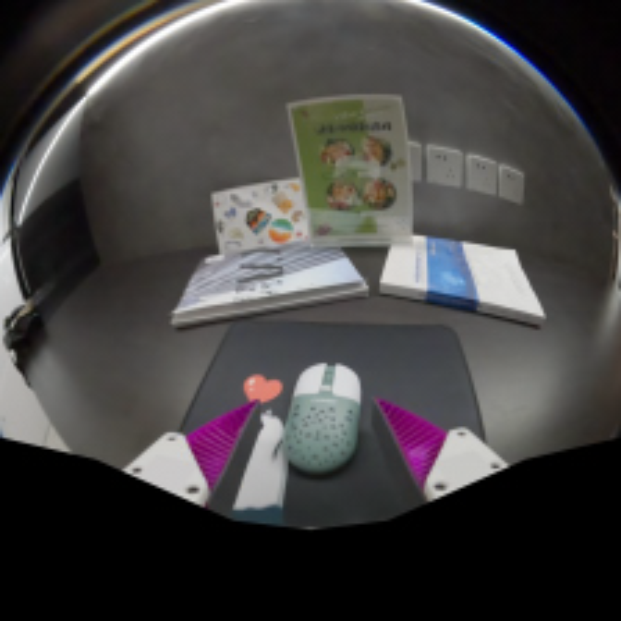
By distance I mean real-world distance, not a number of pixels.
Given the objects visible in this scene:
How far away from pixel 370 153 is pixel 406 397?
0.40 meters

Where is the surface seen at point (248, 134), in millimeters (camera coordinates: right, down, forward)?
(-141, -394, 425)

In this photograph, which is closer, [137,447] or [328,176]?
[137,447]

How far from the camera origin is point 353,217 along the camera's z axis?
1.466ft

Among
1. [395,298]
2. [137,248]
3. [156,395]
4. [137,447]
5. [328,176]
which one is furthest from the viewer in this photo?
[137,248]

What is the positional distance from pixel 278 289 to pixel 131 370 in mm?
251

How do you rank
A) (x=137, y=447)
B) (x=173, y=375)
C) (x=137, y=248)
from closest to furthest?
1. (x=137, y=447)
2. (x=173, y=375)
3. (x=137, y=248)

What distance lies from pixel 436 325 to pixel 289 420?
220mm

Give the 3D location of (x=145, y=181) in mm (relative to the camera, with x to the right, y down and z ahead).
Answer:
(-480, -372, 500)

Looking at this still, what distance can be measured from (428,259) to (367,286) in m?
0.14

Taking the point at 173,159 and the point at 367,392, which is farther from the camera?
the point at 173,159

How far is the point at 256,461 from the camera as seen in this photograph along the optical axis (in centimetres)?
17.1

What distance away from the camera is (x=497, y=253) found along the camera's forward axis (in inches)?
15.39

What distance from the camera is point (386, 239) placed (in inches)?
18.05

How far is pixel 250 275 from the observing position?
410 mm

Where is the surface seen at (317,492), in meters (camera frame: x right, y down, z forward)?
(0.005, 0.140, 0.147)

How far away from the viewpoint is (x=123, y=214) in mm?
565

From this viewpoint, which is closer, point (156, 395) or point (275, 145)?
point (156, 395)

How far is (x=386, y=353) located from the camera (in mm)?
260

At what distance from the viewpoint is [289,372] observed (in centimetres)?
25.0

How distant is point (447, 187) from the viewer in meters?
0.43

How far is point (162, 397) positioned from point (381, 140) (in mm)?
515
